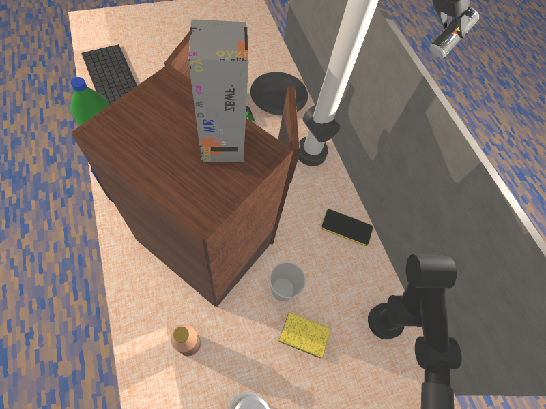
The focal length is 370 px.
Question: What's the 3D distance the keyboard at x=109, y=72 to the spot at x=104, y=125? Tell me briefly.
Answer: Between the keyboard at x=109, y=72 and the spot at x=104, y=125, the distance is 0.759 m.

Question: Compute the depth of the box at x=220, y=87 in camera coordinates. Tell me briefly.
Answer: The estimated depth of the box at x=220, y=87 from the camera is 0.454 m.

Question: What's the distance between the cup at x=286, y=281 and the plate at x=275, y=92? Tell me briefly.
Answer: Taking depth into account, the cup at x=286, y=281 and the plate at x=275, y=92 are 0.678 m apart.

